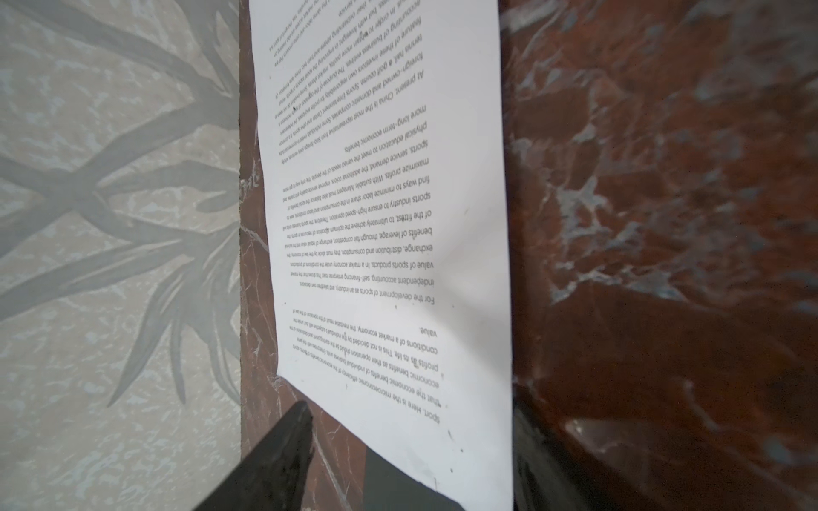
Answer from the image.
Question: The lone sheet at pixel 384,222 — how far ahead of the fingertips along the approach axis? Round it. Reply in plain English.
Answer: Moving straight along its axis, the tool tip reaches the level of the lone sheet at pixel 384,222 after 0.06 m.

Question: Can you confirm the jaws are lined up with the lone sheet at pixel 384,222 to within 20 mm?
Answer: no

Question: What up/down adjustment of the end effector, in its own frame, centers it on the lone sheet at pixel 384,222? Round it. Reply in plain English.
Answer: For the arm to point straight at the lone sheet at pixel 384,222, its up/down shift in the gripper's own frame is 0.04 m up.

